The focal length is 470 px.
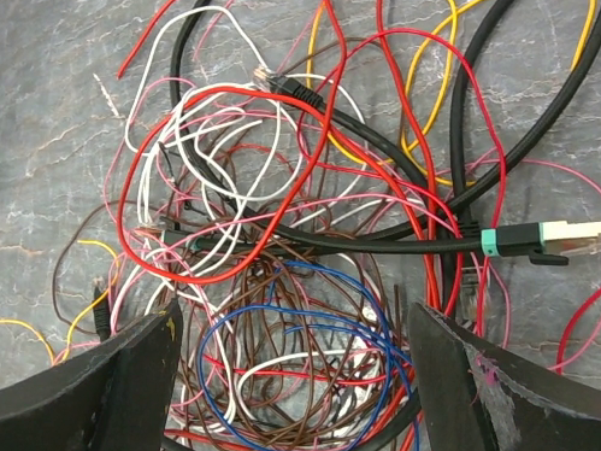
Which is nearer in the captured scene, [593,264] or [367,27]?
[593,264]

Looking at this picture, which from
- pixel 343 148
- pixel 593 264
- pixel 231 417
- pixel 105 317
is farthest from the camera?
pixel 105 317

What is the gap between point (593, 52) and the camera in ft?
0.663

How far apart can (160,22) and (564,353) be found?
34.4cm

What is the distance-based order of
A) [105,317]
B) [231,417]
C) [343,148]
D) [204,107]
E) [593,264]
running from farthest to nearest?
[204,107] > [105,317] > [343,148] > [231,417] > [593,264]

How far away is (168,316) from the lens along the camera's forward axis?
13.4cm

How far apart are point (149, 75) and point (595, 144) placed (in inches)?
11.46

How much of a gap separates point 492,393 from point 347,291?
0.154 m

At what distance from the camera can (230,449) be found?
23.5 centimetres

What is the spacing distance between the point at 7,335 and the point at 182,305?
17.5 cm

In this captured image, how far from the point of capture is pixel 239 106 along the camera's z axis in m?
0.301

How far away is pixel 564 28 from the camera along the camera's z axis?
22.4 centimetres

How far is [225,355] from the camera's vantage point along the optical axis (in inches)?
9.25

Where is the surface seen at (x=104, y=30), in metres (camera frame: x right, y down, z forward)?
(-0.162, -0.160, 0.394)

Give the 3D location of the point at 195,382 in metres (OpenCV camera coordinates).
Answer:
(-0.060, 0.090, 0.265)

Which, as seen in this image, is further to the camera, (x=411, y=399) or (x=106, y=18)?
(x=106, y=18)

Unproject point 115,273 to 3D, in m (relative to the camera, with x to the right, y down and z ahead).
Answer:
(-0.126, 0.032, 0.317)

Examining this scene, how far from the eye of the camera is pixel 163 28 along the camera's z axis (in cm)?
33.7

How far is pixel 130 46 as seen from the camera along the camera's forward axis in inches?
14.69

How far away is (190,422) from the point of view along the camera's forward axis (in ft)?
0.842

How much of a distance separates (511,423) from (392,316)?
0.149 metres

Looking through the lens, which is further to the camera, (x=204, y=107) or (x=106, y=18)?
(x=106, y=18)

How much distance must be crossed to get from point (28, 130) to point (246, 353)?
30.5cm
